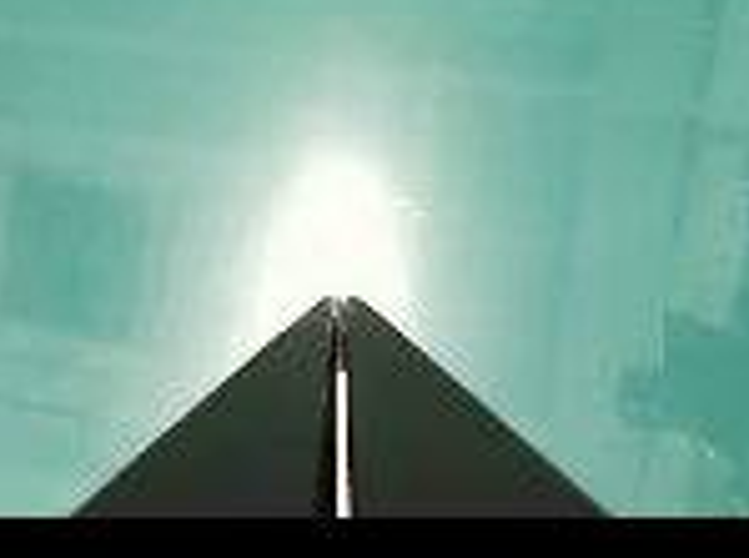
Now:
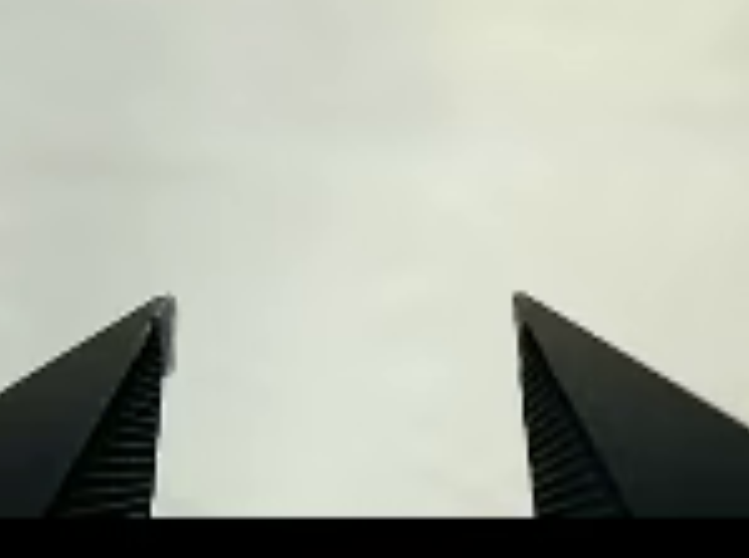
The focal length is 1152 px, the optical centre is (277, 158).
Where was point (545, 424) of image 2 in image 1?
on the gripper
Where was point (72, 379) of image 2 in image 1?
on the gripper
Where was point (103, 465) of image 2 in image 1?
on the gripper
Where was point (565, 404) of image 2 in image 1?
on the gripper
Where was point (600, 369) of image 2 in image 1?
on the gripper
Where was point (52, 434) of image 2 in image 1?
on the gripper
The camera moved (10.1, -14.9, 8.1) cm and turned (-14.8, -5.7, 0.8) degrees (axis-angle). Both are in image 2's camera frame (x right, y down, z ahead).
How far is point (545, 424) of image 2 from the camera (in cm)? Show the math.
Same point in image 1: it moves with the camera, so can't triangulate
Depth by eye ≈ 14.7 cm
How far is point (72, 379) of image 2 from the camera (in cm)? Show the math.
Same point in image 1: it moves with the camera, so can't triangulate
Depth by eye ≈ 13.6 cm
